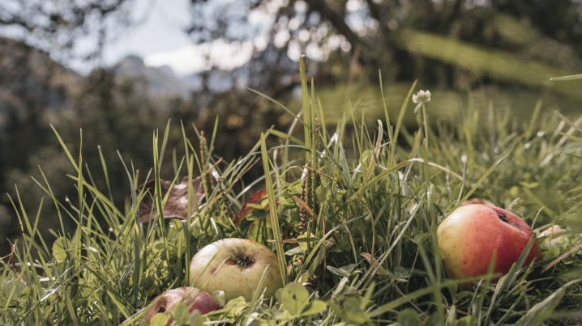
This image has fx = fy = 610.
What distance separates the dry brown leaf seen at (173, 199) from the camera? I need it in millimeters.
467 mm
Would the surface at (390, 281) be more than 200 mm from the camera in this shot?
yes
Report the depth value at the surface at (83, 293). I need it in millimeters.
372 mm
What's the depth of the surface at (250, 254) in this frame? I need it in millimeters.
392 mm
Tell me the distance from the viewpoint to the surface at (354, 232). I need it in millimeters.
379 mm
